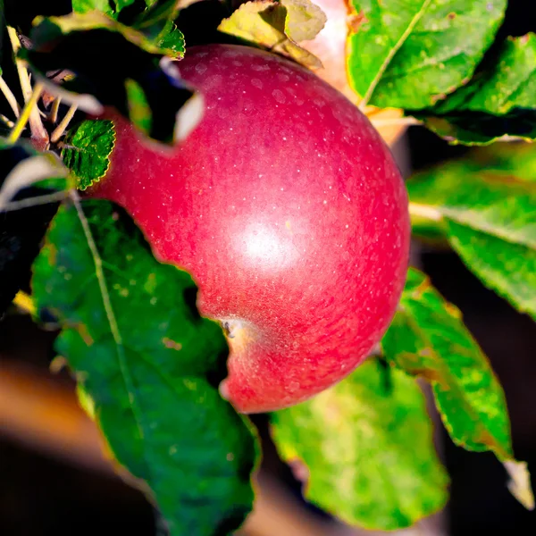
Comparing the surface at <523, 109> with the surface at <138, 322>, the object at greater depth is the surface at <523, 109>.
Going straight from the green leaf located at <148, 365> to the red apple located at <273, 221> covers 4.1cm.
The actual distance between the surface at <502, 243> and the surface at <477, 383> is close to 4.1cm.
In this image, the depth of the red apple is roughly 20.5cm.
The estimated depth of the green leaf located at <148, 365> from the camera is 18.7cm.
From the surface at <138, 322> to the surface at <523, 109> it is 12.0cm.
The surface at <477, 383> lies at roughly 27.6cm from the camera.
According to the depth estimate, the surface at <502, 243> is 28.3cm from the camera.
